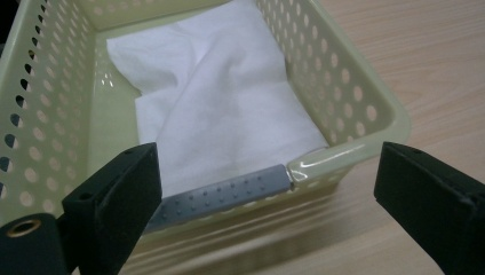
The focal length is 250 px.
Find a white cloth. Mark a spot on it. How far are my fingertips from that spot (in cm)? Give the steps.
Where the fingertips would meet: pixel (263, 154), depth ≈ 11.4 cm
White cloth: pixel (223, 108), depth ≈ 19.4 cm
Ahead = object depth - fingertip depth = 19.4 - 11.4 = 8.0 cm
Right of the fingertips ≈ -2.4 cm
Down from the fingertips ≈ -3.0 cm
Total distance = sqrt(ahead^2 + right^2 + down^2) = sqrt(8.0^2 + (-2.4)^2 + (-3.0)^2) = 8.9 cm
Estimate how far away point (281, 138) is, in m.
0.192
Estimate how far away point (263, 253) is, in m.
0.169
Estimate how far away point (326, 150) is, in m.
0.113
